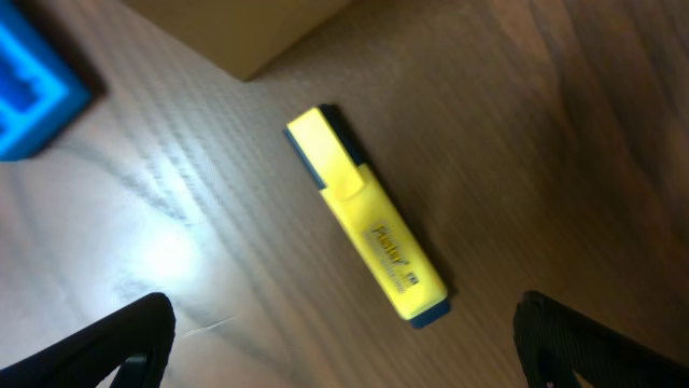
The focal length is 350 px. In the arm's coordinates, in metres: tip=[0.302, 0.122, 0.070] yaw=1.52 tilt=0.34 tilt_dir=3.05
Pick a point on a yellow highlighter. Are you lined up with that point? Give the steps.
Yellow highlighter: at (352, 193)
Spot straight below the gripper: (339, 246)
Offset right in the picture ≈ 0.006 m
Offset up in the picture ≈ 0.028 m
Picture right, in the arm's axes = (cos(yaw), sin(yaw)) = (cos(1.52), sin(1.52)) = (0.051, 0.999)
Picture up, in the arm's axes = (-sin(yaw), cos(yaw)) = (-0.999, 0.051)
Move = offset right × picture right + offset up × picture up = 0.006 × (0.051, 0.999) + 0.028 × (-0.999, 0.051) = (-0.028, 0.007) m
Goal = tip + move = (0.302, 0.122) + (-0.028, 0.007) = (0.274, 0.129) m
Distance to move = √((-0.028)² + 0.007²) = 0.029 m
Lined up (within 0.02 m)? 0.029 ≥ 0.02, so no
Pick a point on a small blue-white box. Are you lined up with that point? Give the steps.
Small blue-white box: at (44, 93)
Spot straight below the gripper: (339, 246)
Offset right in the picture ≈ -0.134 m
Offset up in the picture ≈ 0.074 m
Picture right, in the arm's axes = (cos(yaw), sin(yaw)) = (cos(1.52), sin(1.52)) = (0.051, 0.999)
Picture up, in the arm's axes = (-sin(yaw), cos(yaw)) = (-0.999, 0.051)
Move = offset right × picture right + offset up × picture up = -0.134 × (0.051, 0.999) + 0.074 × (-0.999, 0.051) = (-0.081, -0.130) m
Goal = tip + move = (0.302, 0.122) + (-0.081, -0.130) = (0.221, -0.008) m
Distance to move = √((-0.081)² + (-0.130)²) = 0.153 m
Lined up (within 0.02 m)? 0.153 ≥ 0.02, so no
